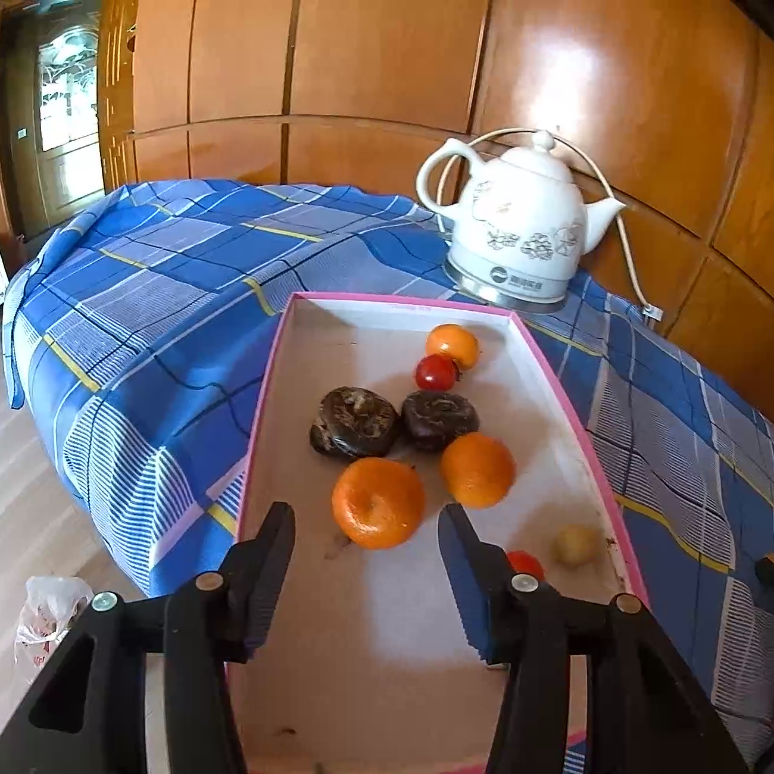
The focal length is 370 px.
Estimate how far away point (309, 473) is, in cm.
19.3
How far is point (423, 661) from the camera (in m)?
0.131
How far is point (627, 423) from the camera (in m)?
0.243
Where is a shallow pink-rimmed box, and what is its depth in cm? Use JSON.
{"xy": [527, 407], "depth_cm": 24.6}
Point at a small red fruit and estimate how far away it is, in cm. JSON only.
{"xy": [437, 371], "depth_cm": 23.3}
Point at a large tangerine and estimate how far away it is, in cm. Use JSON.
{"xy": [377, 503], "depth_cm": 14.8}
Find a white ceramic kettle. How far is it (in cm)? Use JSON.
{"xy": [517, 233], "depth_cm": 30.0}
